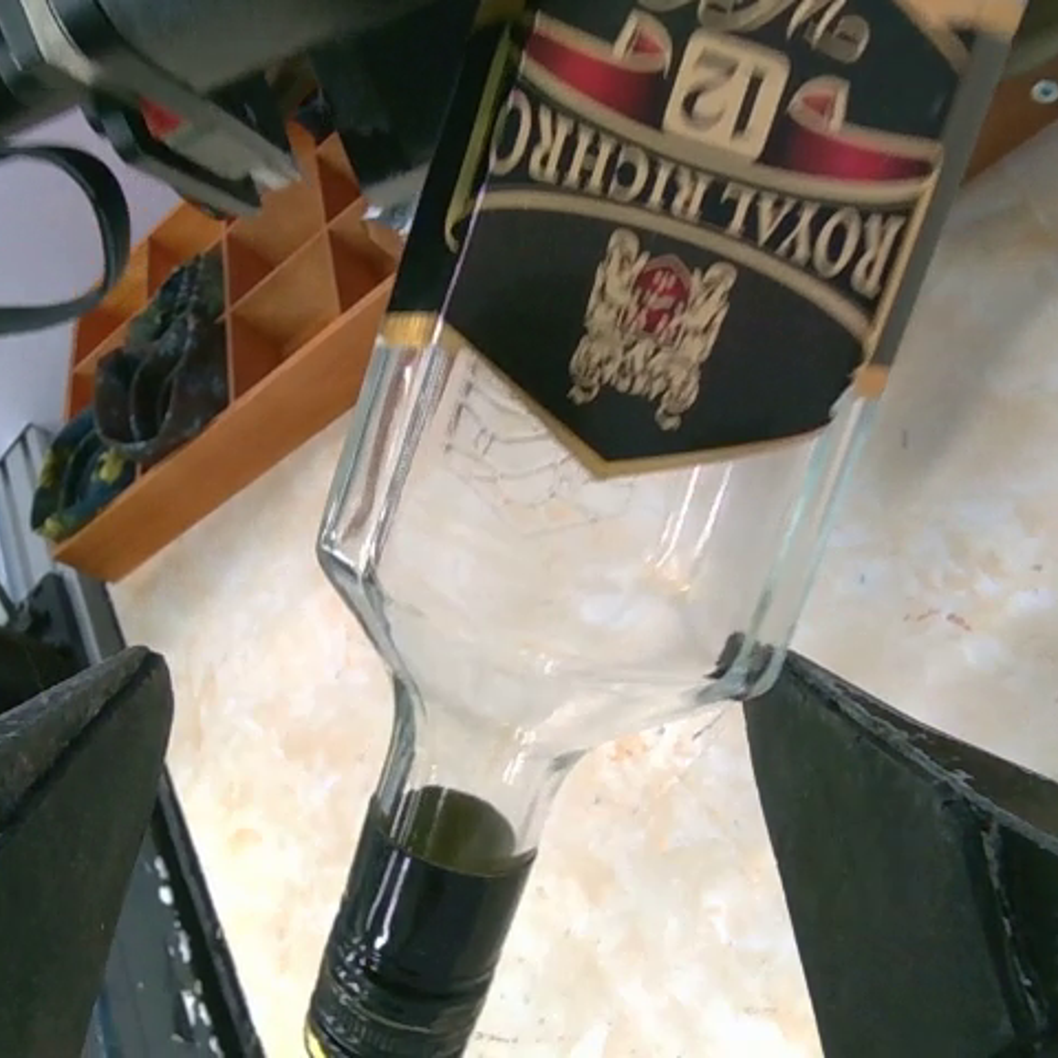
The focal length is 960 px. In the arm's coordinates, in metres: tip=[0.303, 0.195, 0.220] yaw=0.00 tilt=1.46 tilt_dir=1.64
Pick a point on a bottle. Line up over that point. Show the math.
Bottle: at (699, 159)
Where the gripper would land: (846, 897)
Error right in the image ≈ 0.062 m (as if seen from straight overhead; perspective puts the point's pixel left of the landing spot)
Error up in the image ≈ 0.034 m
Image right, in the arm's axes = (cos(yaw), sin(yaw)) = (cos(0.00), sin(0.00)) = (1.000, 0.000)
Image up, in the arm's axes = (-sin(yaw), cos(yaw)) = (0.000, 1.000)
Move = error right · image right + error up · image up = 0.062 · (1.000, 0.000) + 0.034 · (0.000, 1.000) = (0.062, 0.034) m
New position = tip + move = (0.303, 0.195) + (0.062, 0.034) = (0.365, 0.229) m
Distance to move = √(0.062² + 0.034²) = 0.071 m
Lined up already (within 0.02 m)? 0.071 ≥ 0.02, so no
